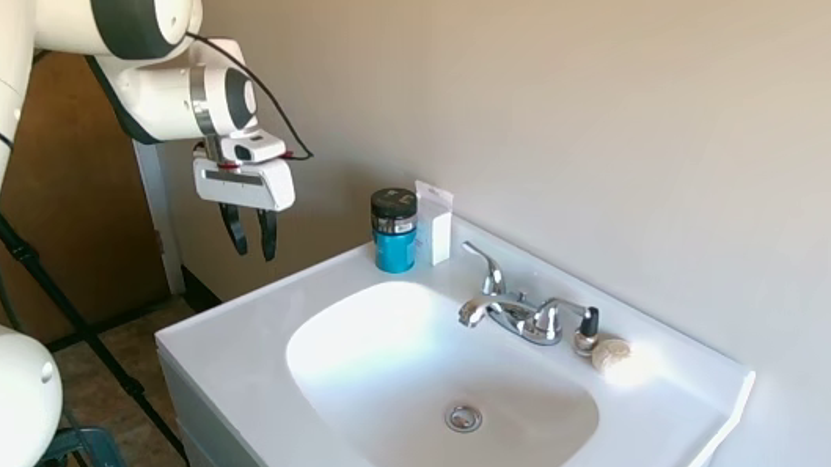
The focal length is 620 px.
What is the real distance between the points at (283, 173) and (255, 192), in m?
0.057
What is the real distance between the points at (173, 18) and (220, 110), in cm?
37.7
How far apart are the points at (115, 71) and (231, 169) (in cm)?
27.6
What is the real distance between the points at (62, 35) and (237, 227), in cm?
60.5
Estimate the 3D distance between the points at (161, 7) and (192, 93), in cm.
39.0
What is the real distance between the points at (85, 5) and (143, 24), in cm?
3.9
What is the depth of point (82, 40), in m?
0.468
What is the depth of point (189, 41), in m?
0.666
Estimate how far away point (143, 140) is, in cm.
85.6
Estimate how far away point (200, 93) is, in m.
0.829
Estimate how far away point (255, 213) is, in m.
1.008
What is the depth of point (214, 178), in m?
1.024
